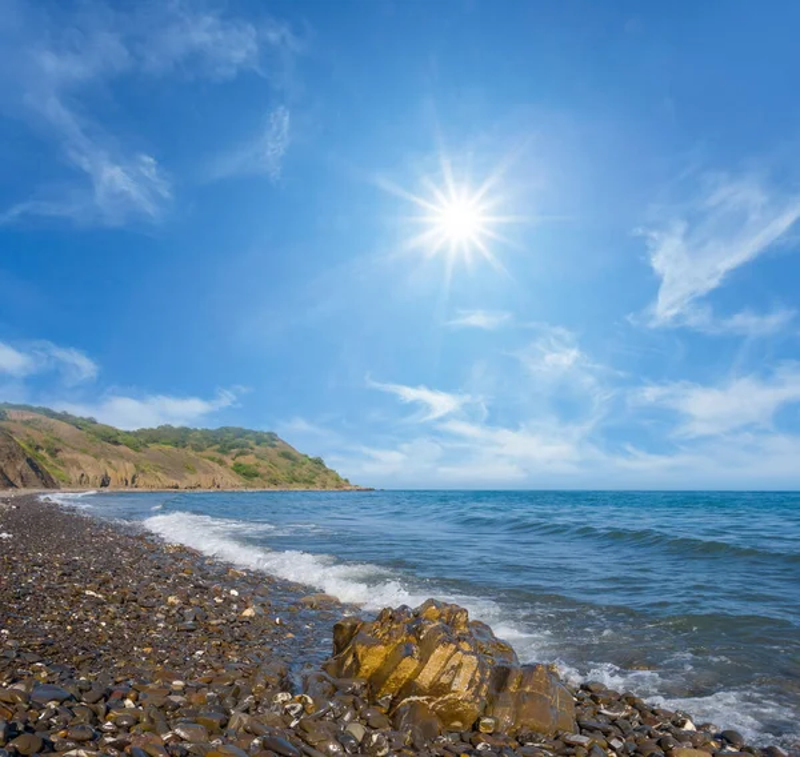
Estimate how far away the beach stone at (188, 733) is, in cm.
517.2
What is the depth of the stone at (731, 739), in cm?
600.8
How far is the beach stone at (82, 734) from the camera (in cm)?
490.2
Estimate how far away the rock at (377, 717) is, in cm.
582.4
